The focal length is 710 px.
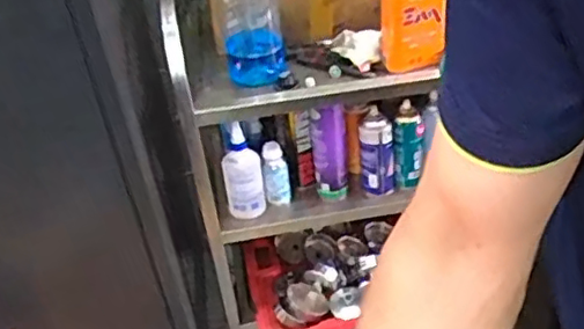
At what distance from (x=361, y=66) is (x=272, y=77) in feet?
0.529

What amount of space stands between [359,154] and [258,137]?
0.207 metres

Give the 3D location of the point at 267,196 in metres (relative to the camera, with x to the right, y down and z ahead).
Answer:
(-0.047, 0.063, 1.409)

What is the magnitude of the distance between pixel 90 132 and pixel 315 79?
460mm

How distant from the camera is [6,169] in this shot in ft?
4.393

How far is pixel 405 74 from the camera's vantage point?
4.114 feet

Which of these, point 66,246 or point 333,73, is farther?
point 66,246

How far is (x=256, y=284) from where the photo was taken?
164.5 centimetres

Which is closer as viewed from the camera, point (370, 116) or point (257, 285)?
point (370, 116)

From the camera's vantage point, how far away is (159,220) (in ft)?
5.421

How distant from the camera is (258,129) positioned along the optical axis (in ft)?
4.717

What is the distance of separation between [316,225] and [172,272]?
44.2cm

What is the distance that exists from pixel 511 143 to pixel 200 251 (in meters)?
1.472

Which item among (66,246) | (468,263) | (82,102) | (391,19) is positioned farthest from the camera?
(66,246)

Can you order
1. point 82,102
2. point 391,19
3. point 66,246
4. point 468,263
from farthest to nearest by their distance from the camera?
point 66,246 → point 82,102 → point 391,19 → point 468,263

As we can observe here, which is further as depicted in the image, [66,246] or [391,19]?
[66,246]

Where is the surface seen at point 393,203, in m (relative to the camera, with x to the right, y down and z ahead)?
(0.210, 0.080, 1.442)

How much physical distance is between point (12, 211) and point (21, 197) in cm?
3.5

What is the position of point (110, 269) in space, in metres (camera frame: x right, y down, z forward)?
(-0.403, 0.235, 1.610)

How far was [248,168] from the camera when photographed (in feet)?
4.517

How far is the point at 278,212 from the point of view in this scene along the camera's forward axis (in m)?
1.400

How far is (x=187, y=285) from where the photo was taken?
173.8cm

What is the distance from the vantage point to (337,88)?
1244mm
